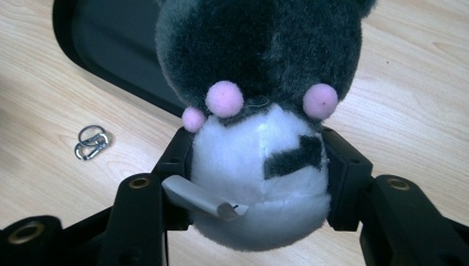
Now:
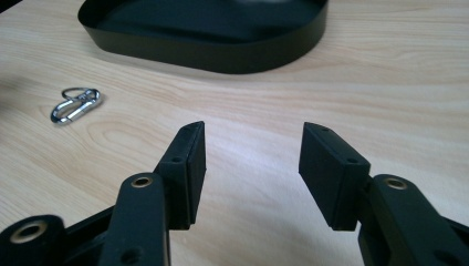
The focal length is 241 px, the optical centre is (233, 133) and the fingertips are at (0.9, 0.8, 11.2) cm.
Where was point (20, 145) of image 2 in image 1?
[61, 173]
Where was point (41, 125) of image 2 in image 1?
[70, 157]
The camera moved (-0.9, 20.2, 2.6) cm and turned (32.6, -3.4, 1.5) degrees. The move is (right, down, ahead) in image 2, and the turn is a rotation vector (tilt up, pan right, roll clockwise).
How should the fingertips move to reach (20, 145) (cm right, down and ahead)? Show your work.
Match in image 1: (61, 173)
Lens distortion: small
With the camera's turn undone = (61, 173) rotated by (-32.6, 3.4, -1.5) degrees = (35, 350)
Shift in y = 350 - 145 = 205 px
Pixels from centre = 350 - 133 = 217 px
Depth = (focal length * move down - pixels from centre * move ahead) / shift = (241 * 20.2 - 217 * 2.6) / 205 = (4868.2 - 564.2) / 205 = 4304 / 205 = 21.0 cm
Right of the camera: about -18.8 cm
Down from the camera: about 1.1 cm
From the fingertips = (right, down, depth) - fingertips = (-18.8, 1.1, 21.0) - (0.9, 0.8, 11.2) = (-19.7, 0.3, 9.8) cm
Would closing now pinch that exact spot? no
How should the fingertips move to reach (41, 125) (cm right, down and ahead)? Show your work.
Match in image 1: (70, 157)
Lens distortion: small
With the camera's turn undone = (70, 157) rotated by (-32.6, 3.4, -1.5) degrees = (54, 324)
Shift in y = 324 - 125 = 199 px
Pixels from centre = 324 - 133 = 191 px
Depth = (focal length * move down - pixels from centre * move ahead) / shift = (241 * 20.2 - 191 * 2.6) / 199 = (4868.2 - 496.6) / 199 = 4371.6 / 199 = 22.0 cm
Right of the camera: about -17.7 cm
Down from the camera: about -0.7 cm
From the fingertips = (right, down, depth) - fingertips = (-17.7, -0.7, 22.0) - (0.9, 0.8, 11.2) = (-18.6, -1.5, 10.8) cm
Would closing now pinch that exact spot? no
